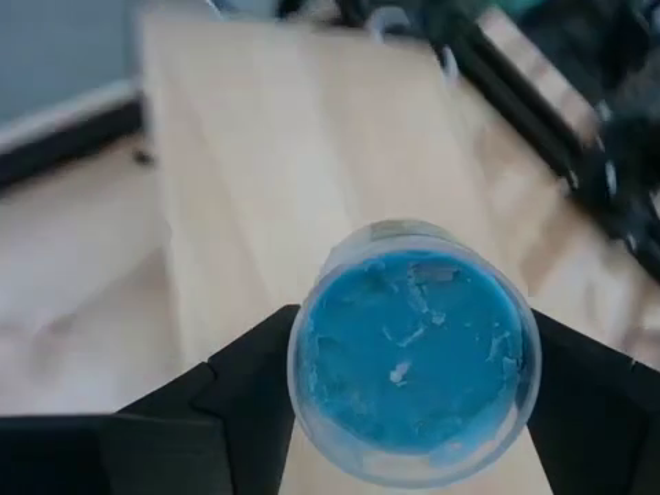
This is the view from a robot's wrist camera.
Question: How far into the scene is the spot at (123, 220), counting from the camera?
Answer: Approximately 34 cm

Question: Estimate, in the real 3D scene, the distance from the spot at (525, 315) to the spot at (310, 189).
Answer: Approximately 16 cm

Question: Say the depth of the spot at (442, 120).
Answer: Approximately 29 cm

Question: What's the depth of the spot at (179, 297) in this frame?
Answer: Approximately 18 cm

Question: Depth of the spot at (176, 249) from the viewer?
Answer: Approximately 19 cm

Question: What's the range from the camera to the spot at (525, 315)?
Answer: Approximately 9 cm

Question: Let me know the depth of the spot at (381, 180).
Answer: Approximately 25 cm

